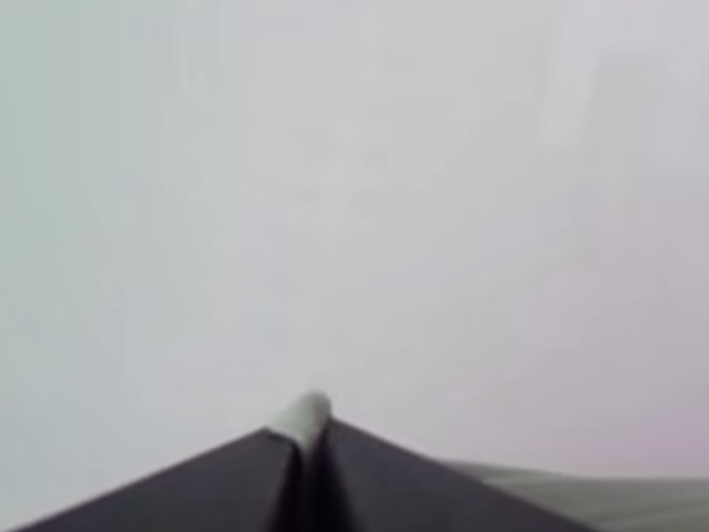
**Question:** Depth-wise, the point at column 510, row 272 or the point at column 156, row 520: which comes first?
**Answer:** The point at column 156, row 520 is the nearer one.

**Question:** Determine the distance from the point at column 510, row 272 to the point at column 156, row 520. (Unit: cm)
**Answer:** That's roughly 36.7 cm.

**Question:** The point at column 109, row 146 — depth (cm)?
**Answer:** It's roughly 38.2 cm from the lens.

**Question:** What's the depth to the point at column 304, row 262 (cm)?
**Answer:** Its depth is about 40.4 cm.

